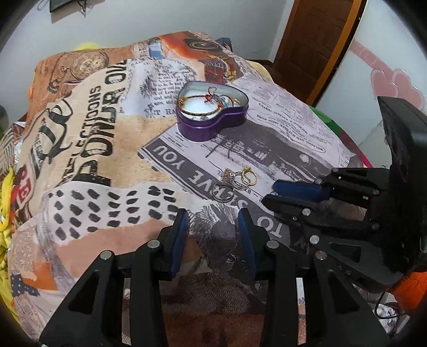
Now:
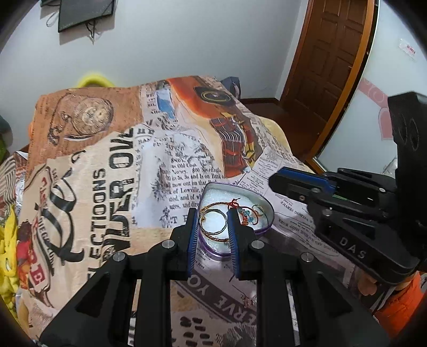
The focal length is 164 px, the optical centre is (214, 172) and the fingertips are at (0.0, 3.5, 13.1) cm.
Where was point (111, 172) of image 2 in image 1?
[106, 86]
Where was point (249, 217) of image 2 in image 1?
[225, 103]
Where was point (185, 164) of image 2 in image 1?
[171, 76]
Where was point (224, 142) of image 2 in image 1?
[207, 66]
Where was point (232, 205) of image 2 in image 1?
[209, 95]
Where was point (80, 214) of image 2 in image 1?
[74, 120]
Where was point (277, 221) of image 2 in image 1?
[255, 116]
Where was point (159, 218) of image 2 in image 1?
[144, 109]
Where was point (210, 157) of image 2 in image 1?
[193, 72]
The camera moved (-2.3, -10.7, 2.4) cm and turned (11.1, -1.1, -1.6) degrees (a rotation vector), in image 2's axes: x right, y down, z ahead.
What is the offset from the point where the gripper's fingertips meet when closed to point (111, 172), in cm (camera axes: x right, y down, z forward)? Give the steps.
Same point in image 1: (106, 86)
Lens distortion: too large to triangulate
Estimated depth ≈ 21.0 cm
Right of the camera ≈ -15.2 cm
Down from the camera ≈ 0.1 cm
From the fingertips = (right, down, depth) − fingertips = (-15.2, 0.1, 21.0) − (0.0, 3.5, 13.1) = (-15.2, -3.4, 7.9) cm
Would closing now pinch that exact spot? no
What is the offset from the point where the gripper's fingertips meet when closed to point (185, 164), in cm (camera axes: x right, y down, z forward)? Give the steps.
Same point in image 1: (171, 76)
Lens distortion: too large to triangulate
Estimated depth ≈ 25.3 cm
Right of the camera ≈ -4.4 cm
Down from the camera ≈ -1.1 cm
From the fingertips = (right, down, depth) − fingertips = (-4.4, -1.1, 25.3) − (0.0, 3.5, 13.1) = (-4.4, -4.6, 12.2) cm
Would closing now pinch that exact spot? no
